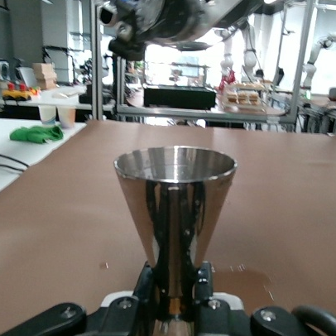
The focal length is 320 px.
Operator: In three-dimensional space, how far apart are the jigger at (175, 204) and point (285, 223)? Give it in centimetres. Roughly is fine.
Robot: 54
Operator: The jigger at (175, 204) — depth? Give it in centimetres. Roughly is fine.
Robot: 11
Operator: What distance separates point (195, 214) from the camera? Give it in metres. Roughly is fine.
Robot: 0.11
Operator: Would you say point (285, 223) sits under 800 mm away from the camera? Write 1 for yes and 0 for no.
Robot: 1
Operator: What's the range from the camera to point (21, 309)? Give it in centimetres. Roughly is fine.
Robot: 37
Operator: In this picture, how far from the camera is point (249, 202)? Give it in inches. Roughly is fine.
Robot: 27
